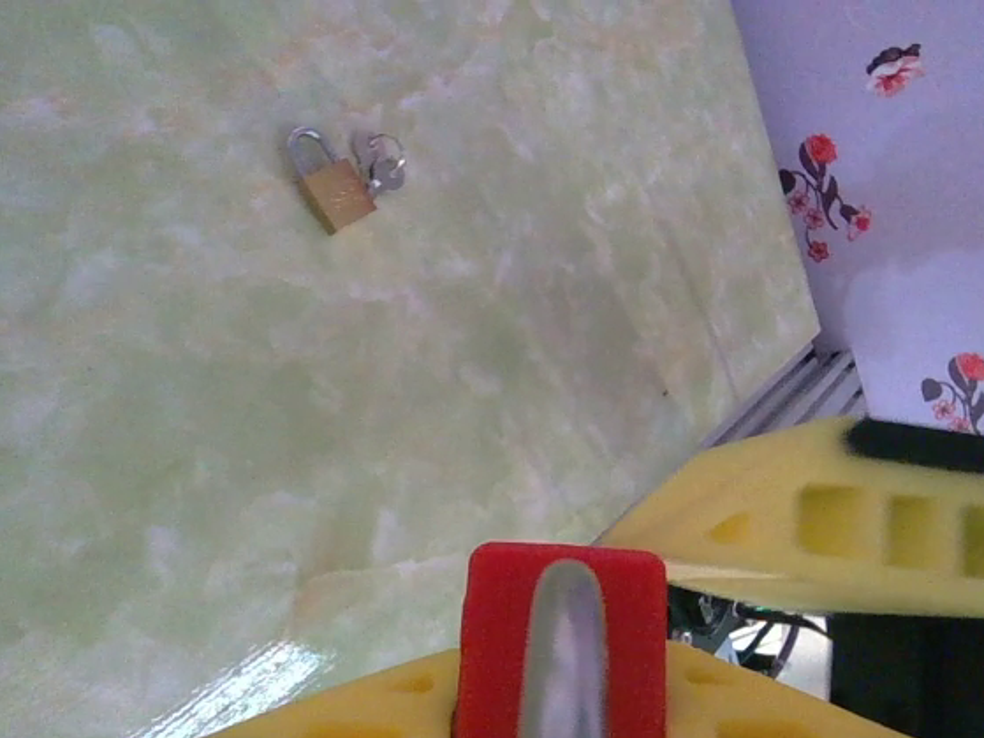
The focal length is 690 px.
Question: I'd like to know the distance between the red block near [504, 571] and the brass padlock near [337, 192].
Answer: 254 mm.

Question: Of the red block and the brass padlock, which lies nearer to the camera?
Answer: The red block.

Question: Length of the brass padlock (longest side)?
Answer: 44 mm.

